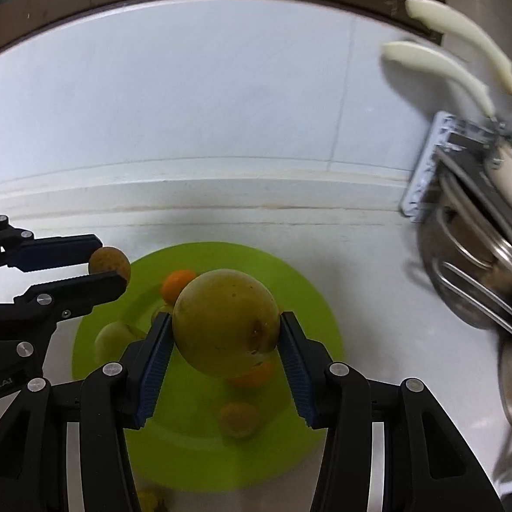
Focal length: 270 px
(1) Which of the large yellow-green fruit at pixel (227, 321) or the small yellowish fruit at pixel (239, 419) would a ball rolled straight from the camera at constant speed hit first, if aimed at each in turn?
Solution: the large yellow-green fruit
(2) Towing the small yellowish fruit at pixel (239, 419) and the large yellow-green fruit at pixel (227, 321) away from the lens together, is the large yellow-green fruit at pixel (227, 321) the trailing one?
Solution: yes
